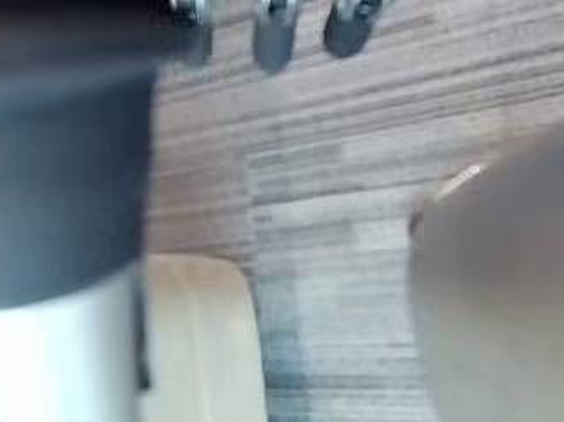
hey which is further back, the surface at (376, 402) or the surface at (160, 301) the surface at (376, 402)
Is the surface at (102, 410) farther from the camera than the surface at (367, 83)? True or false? false
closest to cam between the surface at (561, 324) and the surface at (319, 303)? the surface at (561, 324)
